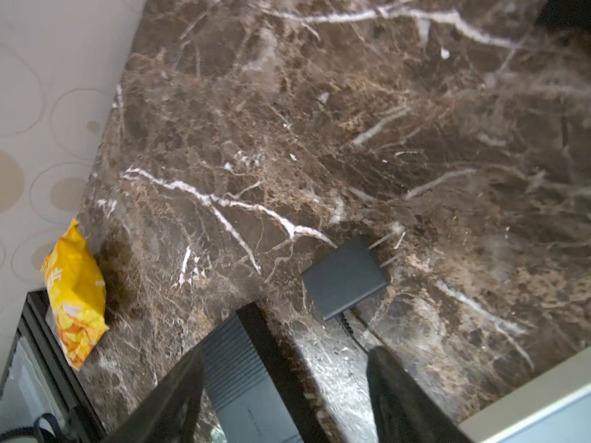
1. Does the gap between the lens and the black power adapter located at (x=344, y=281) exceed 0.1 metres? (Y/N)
Y
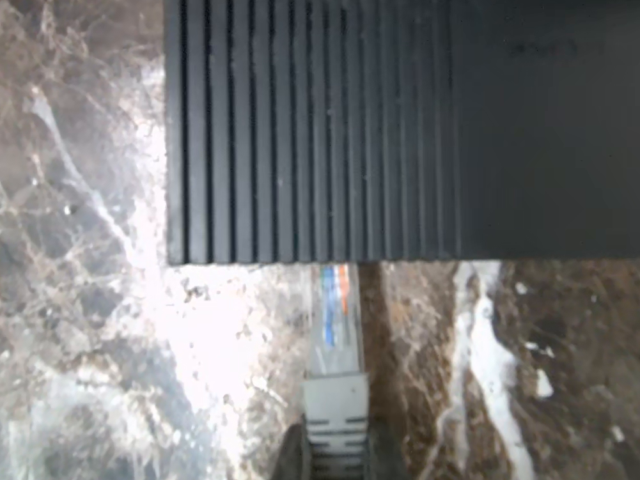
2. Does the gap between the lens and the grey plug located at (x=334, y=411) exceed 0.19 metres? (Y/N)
N
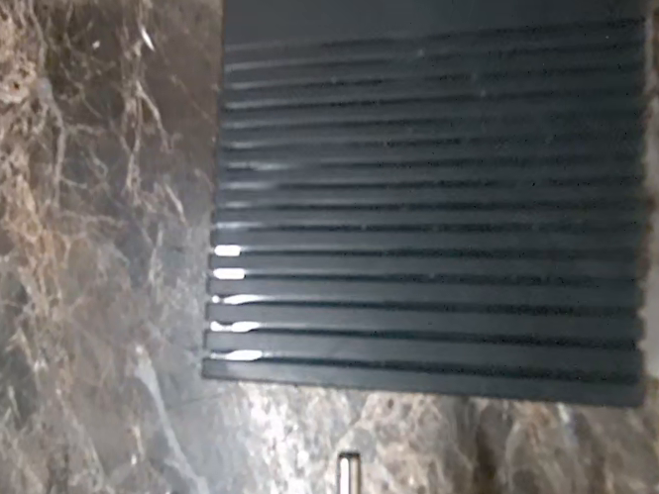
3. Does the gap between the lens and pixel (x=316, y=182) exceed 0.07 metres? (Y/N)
Y
